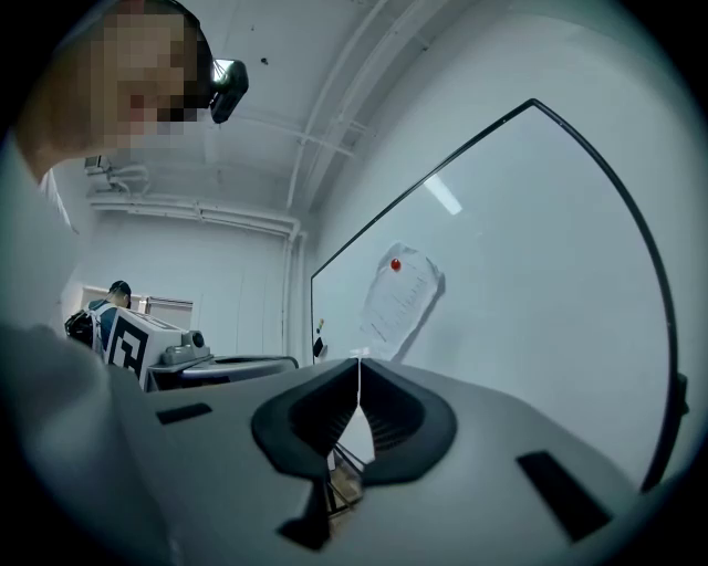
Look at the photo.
[request] Along the viewing direction, how far away is point (301, 237)?
Options: 2.29 m | 1.25 m | 0.68 m
[reply] 2.29 m
[request] Along the viewing direction, how far away is point (251, 170)?
Options: 1.12 m | 3.35 m | 5.79 m | 1.94 m
[reply] 1.94 m
[request] Along the viewing direction, how far away is point (393, 187)?
Options: 1.71 m | 0.63 m | 2.82 m | 1.04 m
[reply] 1.04 m
[request] Along the viewing direction, how far away is point (349, 182)?
Options: 3.54 m | 1.68 m
[reply] 1.68 m
[request] Along the viewing direction, how far away is point (492, 166)?
Options: 0.11 m | 0.24 m
[reply] 0.24 m
[request] Along the viewing direction, how far away is point (393, 260)?
Options: 0.05 m | 0.21 m | 0.46 m | 0.10 m
[reply] 0.46 m
[request] Along the viewing direction, how far away is point (257, 252)?
Options: 1.99 m | 1.30 m | 3.04 m
[reply] 1.99 m
